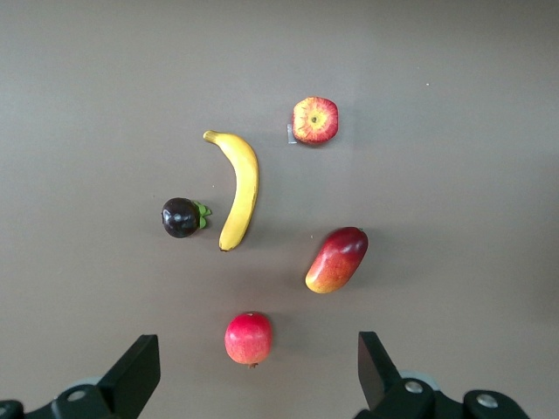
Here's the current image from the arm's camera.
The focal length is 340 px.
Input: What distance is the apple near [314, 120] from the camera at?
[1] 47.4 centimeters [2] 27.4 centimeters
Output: [1] 47.4 centimeters
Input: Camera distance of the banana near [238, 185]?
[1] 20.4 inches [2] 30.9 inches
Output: [1] 20.4 inches
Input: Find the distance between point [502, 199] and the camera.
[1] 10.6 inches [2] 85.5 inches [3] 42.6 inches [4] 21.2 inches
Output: [4] 21.2 inches
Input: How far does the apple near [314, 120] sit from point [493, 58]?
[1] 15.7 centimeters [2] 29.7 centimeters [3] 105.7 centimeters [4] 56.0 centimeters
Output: [2] 29.7 centimeters
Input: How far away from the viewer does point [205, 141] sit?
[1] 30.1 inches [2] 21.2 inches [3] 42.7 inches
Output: [2] 21.2 inches
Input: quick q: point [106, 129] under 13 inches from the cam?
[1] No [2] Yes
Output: [1] No
